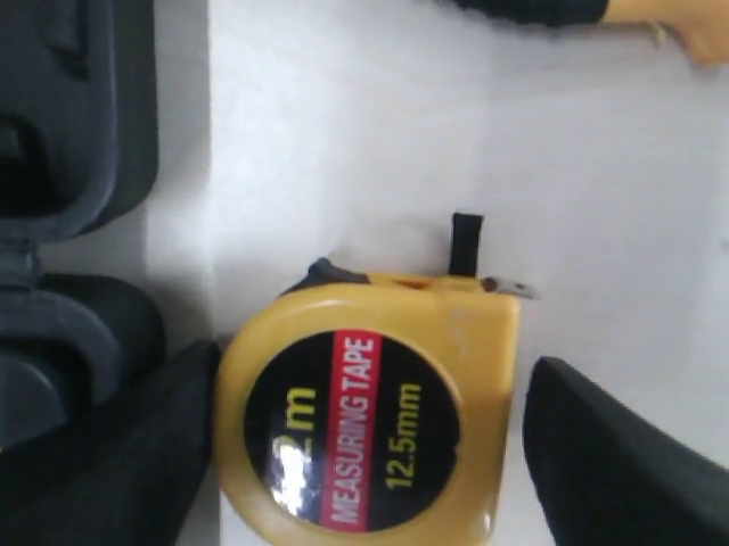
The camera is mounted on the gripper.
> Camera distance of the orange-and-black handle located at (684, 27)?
~107mm
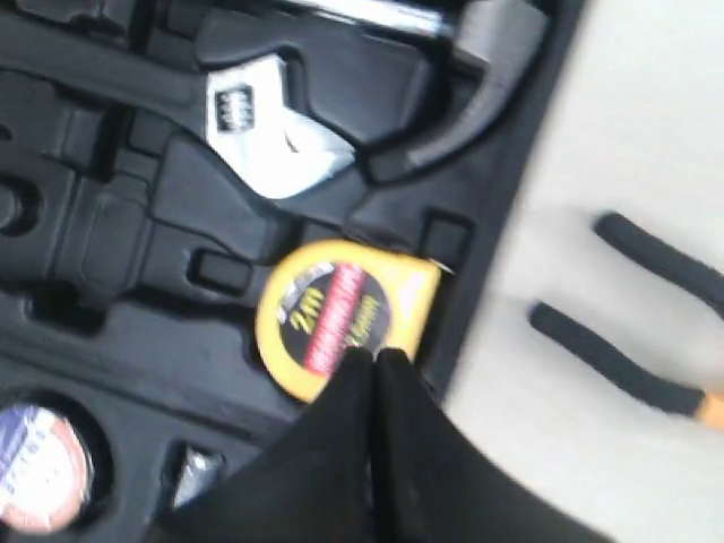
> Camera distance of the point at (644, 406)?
~212mm
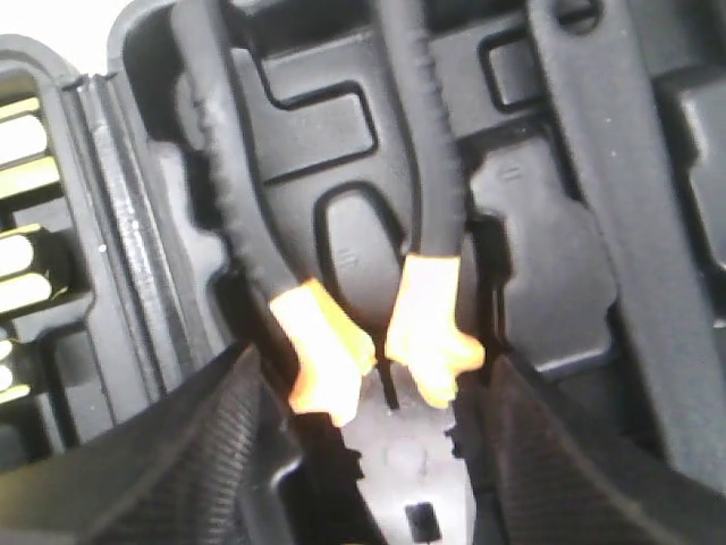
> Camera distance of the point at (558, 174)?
~126mm
